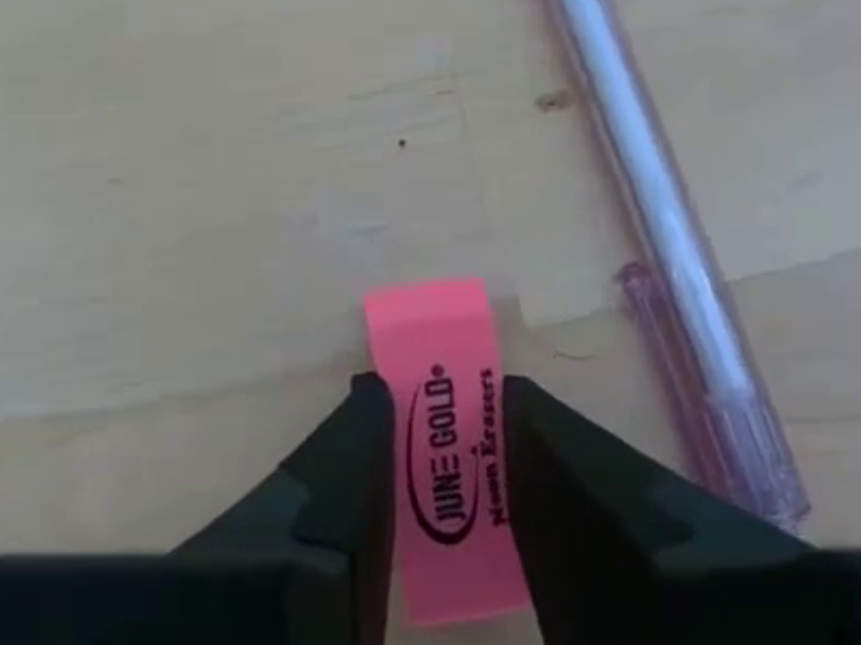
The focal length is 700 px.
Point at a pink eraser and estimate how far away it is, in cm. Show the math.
Position in the image: (433, 336)
Endpoints: (426, 282), (468, 619)
Size in the image = √((468 − 426)² + (619 − 282)²) = 340 px
Real size ≈ 4.6 cm
Depth = focal length × real size ÷ size in the image = 700 × 4.6 ÷ 340 = 9.5 cm
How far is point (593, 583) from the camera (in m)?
0.069
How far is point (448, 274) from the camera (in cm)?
11.0
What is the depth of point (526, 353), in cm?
10.7
